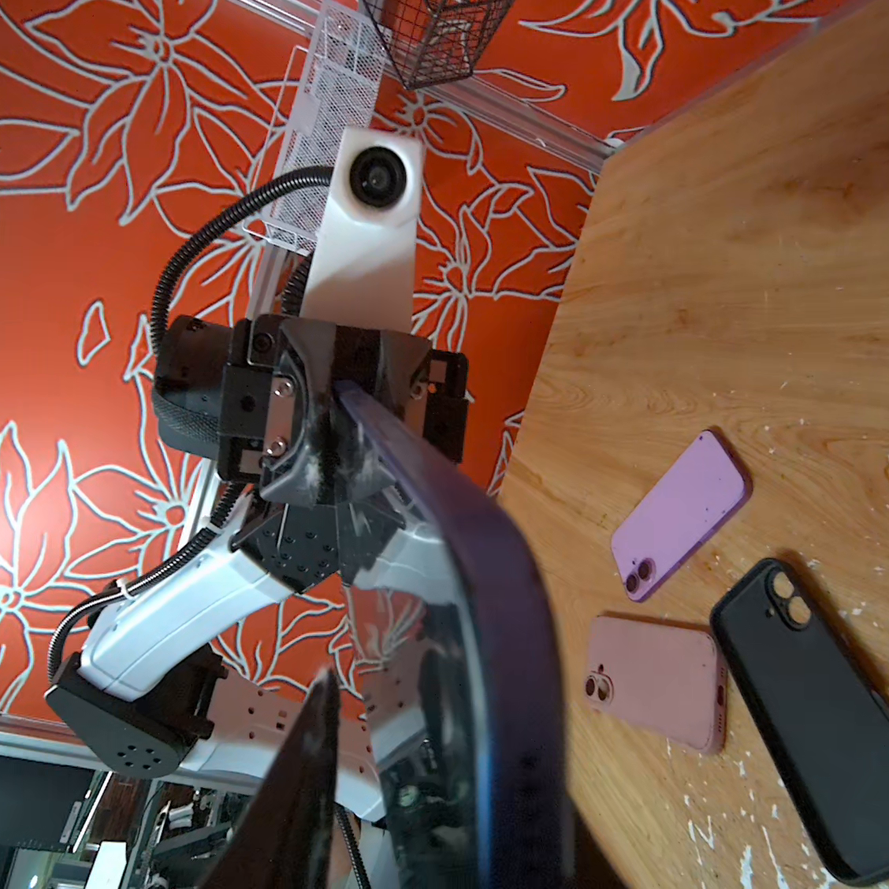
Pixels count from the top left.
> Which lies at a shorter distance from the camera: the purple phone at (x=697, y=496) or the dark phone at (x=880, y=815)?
The dark phone
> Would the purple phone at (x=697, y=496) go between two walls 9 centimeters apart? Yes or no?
Yes
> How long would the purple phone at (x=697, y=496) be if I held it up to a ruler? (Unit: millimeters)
Approx. 143 millimeters
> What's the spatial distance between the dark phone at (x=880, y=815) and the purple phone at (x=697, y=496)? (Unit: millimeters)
Approx. 206 millimeters
